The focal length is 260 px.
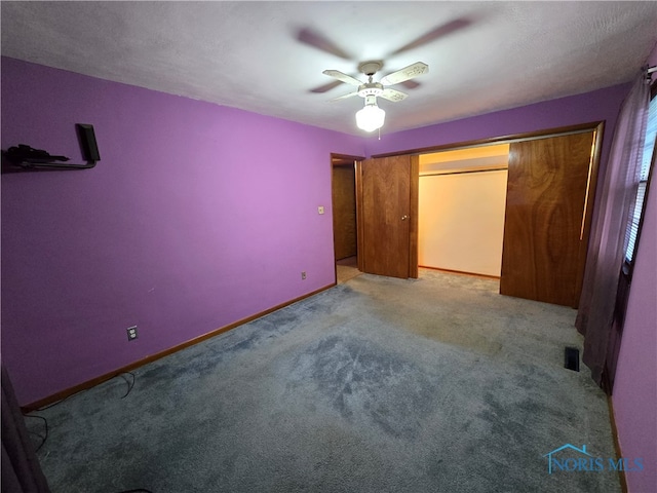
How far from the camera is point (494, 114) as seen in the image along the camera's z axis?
3154 millimetres

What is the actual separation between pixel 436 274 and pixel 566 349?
2.34 m

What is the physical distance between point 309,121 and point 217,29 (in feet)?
6.22

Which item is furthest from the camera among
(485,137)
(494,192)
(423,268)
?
(423,268)

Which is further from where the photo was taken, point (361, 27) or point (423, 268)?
point (423, 268)

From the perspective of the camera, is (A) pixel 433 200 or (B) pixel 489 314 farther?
(A) pixel 433 200

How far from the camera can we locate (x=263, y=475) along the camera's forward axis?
1318 mm

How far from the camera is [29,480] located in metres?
1.01

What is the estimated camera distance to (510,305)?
123 inches

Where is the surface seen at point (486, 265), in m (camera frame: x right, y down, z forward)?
(2.61, 0.31, 4.29)

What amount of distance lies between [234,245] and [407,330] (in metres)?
2.01

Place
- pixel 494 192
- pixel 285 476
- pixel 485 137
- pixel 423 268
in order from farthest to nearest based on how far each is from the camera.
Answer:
pixel 423 268, pixel 494 192, pixel 485 137, pixel 285 476

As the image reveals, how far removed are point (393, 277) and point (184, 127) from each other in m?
3.55

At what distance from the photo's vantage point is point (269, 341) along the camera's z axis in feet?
8.41

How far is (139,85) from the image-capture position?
6.72ft

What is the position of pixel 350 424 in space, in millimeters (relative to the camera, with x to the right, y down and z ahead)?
(135, 1088, 1584)

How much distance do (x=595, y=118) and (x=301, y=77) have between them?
2.94 metres

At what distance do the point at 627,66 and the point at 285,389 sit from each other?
362 cm

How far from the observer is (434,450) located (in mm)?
1404

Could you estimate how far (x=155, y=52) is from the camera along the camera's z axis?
1605 millimetres

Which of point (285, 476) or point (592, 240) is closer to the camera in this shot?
point (285, 476)

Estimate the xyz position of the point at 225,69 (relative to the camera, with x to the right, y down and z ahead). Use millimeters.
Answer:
(-733, -1258, 1841)

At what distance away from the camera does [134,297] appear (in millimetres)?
2168
